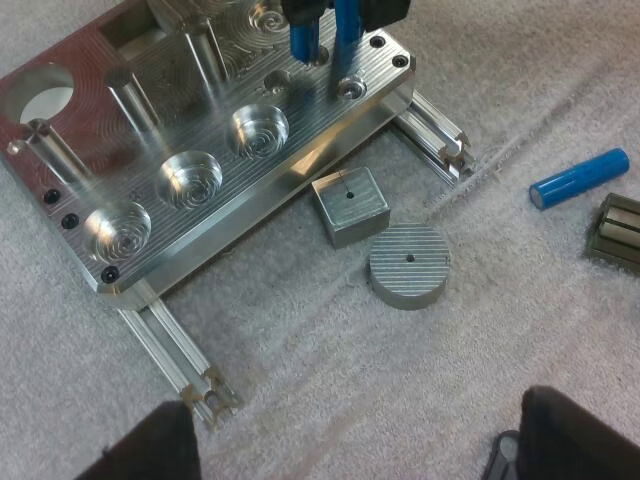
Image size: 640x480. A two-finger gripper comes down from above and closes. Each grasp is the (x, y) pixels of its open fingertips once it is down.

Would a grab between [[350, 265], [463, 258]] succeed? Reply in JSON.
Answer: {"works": true}

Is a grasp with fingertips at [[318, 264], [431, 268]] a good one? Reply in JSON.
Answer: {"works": false, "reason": "finger_hits_object"}

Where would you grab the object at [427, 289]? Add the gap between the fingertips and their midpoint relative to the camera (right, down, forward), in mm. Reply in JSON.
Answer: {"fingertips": [[353, 265], [463, 278]], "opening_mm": 71, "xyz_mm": [49, 13, 392]}

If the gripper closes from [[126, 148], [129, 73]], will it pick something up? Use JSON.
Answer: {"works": true}

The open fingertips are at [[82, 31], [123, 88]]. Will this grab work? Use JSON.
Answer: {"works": false, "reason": "misses"}

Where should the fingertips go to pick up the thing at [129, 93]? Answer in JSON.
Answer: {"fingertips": [[108, 124], [166, 94]]}

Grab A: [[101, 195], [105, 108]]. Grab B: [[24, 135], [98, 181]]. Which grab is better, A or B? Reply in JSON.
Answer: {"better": "B", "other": "misses"}

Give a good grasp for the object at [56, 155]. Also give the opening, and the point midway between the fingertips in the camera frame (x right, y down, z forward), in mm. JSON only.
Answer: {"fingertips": [[34, 180], [87, 139]], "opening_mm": 39, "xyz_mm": [-163, -55, 368]}

